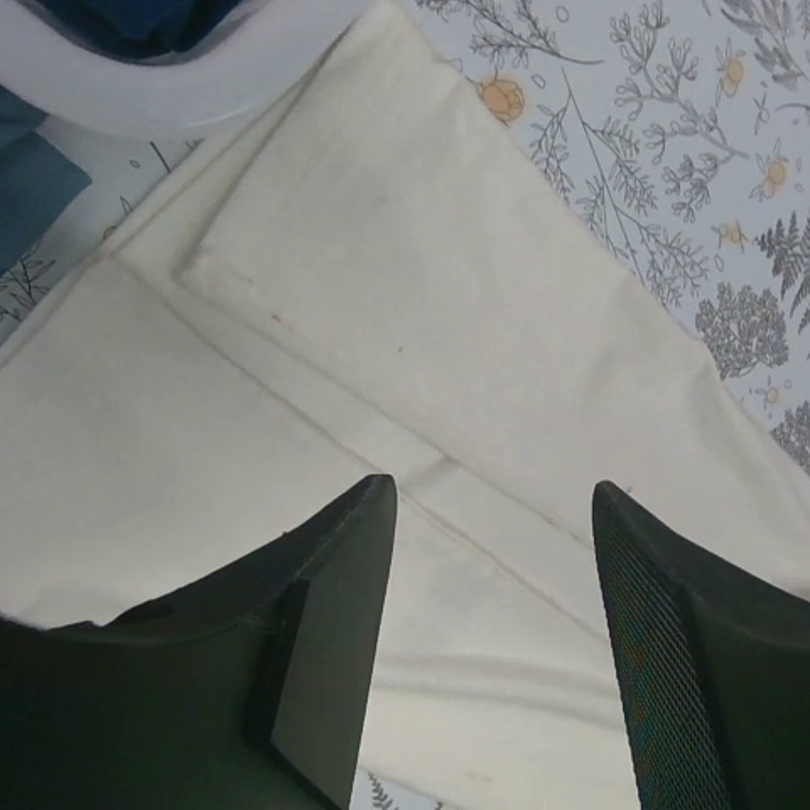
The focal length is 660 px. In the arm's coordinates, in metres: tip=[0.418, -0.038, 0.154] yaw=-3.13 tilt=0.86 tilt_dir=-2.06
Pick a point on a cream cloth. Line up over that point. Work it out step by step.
Cream cloth: pixel (385, 226)
Spot straight below the gripper: (330, 412)
Error right in the image ≈ 0.023 m
Error up in the image ≈ 0.074 m
Image right, in the arm's axes = (cos(yaw), sin(yaw)) = (cos(-3.13), sin(-3.13)) = (-1.000, -0.012)
Image up, in the arm's axes = (-sin(yaw), cos(yaw)) = (0.012, -1.000)
Move = error right · image right + error up · image up = 0.023 · (-1.000, -0.012) + 0.074 · (0.012, -1.000) = (-0.022, -0.074) m
Target = tip + move = (0.418, -0.038) + (-0.022, -0.074) = (0.396, -0.112) m
Length of the move = √((-0.022)² + (-0.074)²) = 0.077 m
Lined up before moving (within 0.02 m)? 0.077 ≥ 0.02, so no
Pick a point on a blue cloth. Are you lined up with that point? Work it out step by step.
Blue cloth: pixel (130, 29)
Spot straight below the gripper: (330, 412)
Error right in the image ≈ -0.065 m
Error up in the image ≈ 0.104 m
Image right, in the arm's axes = (cos(yaw), sin(yaw)) = (cos(-3.13), sin(-3.13)) = (-1.000, -0.012)
Image up, in the arm's axes = (-sin(yaw), cos(yaw)) = (0.012, -1.000)
Move = error right · image right + error up · image up = -0.065 · (-1.000, -0.012) + 0.104 · (0.012, -1.000) = (0.066, -0.103) m
Target = tip + move = (0.418, -0.038) + (0.066, -0.103) = (0.484, -0.141) m
Length of the move = √(0.066² + (-0.103)²) = 0.122 m
Lined up (within 0.02 m)? 0.122 ≥ 0.02, so no
